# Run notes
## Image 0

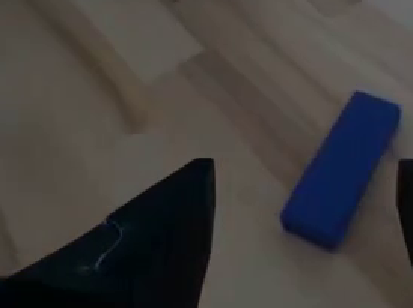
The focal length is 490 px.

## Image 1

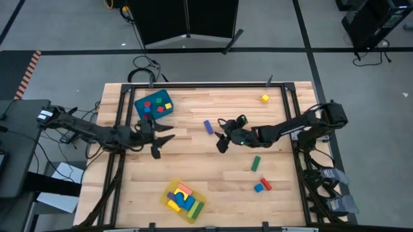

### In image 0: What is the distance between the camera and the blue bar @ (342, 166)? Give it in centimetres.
~20.9 cm

